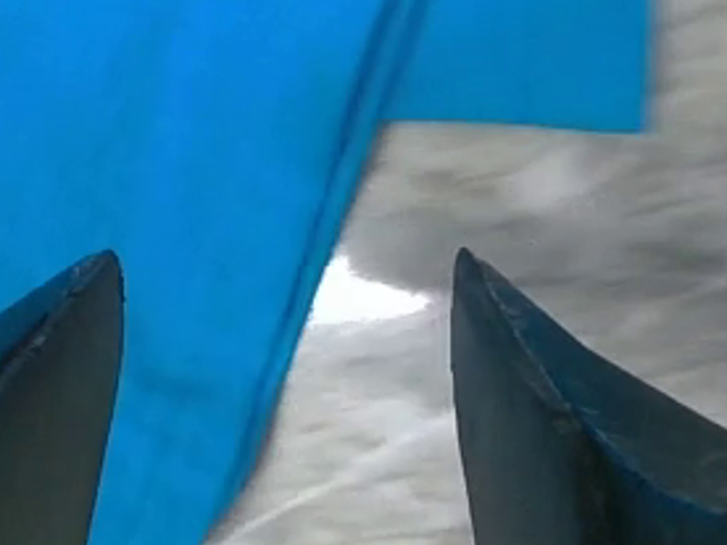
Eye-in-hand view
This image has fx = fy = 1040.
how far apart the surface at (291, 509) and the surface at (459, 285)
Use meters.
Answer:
~0.091 meters
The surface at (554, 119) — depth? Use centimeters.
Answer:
That's 17.7 centimeters.
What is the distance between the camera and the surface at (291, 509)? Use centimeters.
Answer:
Its depth is about 21.3 centimeters.
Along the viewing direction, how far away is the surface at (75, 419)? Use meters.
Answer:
It's roughly 0.124 meters from the lens.
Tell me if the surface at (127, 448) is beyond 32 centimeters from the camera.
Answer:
No
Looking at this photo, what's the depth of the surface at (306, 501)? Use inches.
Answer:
The surface at (306, 501) sits about 8.3 inches away.
